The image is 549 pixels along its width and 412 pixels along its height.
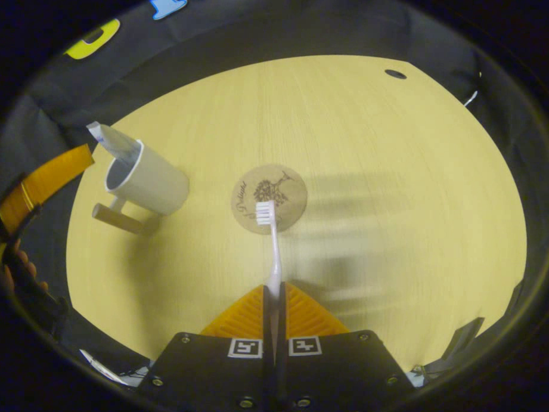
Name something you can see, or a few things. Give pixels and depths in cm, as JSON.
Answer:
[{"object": "light wooden table", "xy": [380, 187], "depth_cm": 21.6}, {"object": "white toothbrush", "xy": [276, 273], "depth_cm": 15.4}, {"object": "cup", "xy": [150, 182], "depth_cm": 20.2}, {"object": "round cork coaster", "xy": [267, 194], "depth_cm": 24.1}]

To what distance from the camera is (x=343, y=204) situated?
0.719 feet

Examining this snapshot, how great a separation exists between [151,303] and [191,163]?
27.4cm

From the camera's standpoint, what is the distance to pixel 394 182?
0.700 ft

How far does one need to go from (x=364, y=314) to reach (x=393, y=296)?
4.1cm

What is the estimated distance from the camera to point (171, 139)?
33.9cm

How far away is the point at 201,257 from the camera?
0.23 metres

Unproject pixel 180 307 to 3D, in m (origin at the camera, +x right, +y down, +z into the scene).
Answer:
(-0.134, 0.163, 0.212)

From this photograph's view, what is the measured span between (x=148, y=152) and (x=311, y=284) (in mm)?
267

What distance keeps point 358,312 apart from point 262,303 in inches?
5.19

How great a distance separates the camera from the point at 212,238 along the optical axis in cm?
23.9

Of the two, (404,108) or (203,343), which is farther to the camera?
(404,108)

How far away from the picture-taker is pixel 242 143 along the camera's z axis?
287mm

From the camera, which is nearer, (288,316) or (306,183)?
(288,316)

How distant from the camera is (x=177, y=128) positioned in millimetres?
349

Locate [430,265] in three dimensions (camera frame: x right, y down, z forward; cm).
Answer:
(19.3, 8.2, 16.6)

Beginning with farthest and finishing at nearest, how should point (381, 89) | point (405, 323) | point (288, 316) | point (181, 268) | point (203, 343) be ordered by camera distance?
1. point (381, 89)
2. point (181, 268)
3. point (405, 323)
4. point (288, 316)
5. point (203, 343)

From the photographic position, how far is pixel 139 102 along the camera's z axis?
0.50 metres
